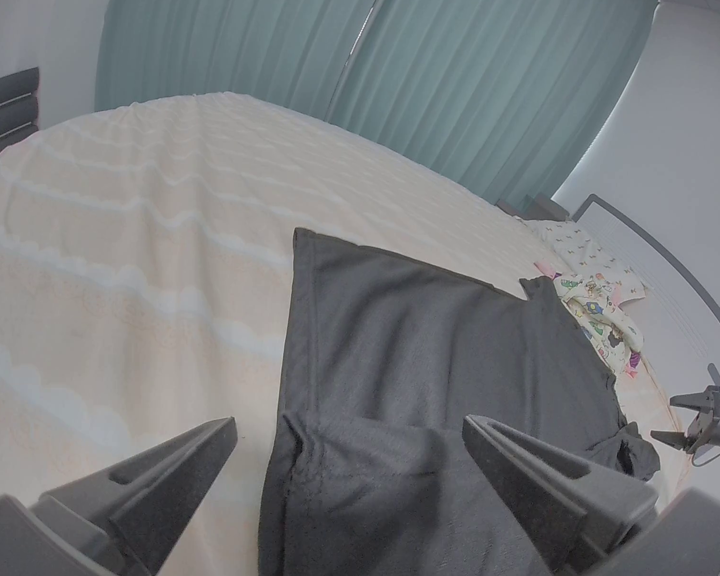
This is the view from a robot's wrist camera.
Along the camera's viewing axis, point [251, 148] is 35.9 centimetres out.
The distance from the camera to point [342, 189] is 36.3 centimetres.
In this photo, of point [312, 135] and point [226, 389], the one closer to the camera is point [226, 389].
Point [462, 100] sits 118.3 centimetres from the camera.
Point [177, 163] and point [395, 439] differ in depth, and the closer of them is point [395, 439].
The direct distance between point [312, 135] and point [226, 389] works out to 72.0 centimetres.
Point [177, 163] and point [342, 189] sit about 22.9 centimetres from each other.
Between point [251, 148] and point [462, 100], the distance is 141.9 centimetres.
